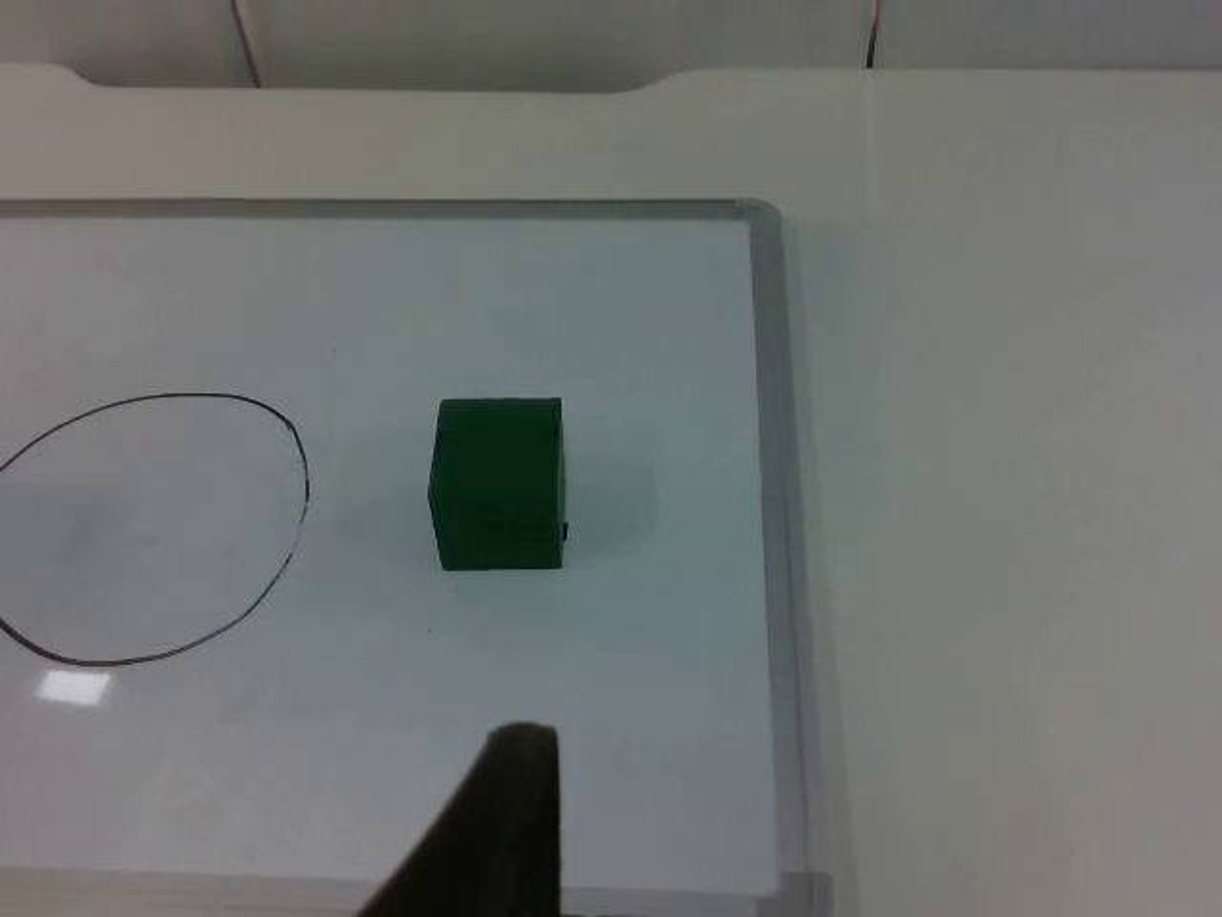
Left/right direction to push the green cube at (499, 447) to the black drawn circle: left.
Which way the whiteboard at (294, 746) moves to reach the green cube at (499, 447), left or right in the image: right.
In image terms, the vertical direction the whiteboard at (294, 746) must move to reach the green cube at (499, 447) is up.
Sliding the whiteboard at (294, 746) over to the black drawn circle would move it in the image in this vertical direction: up.
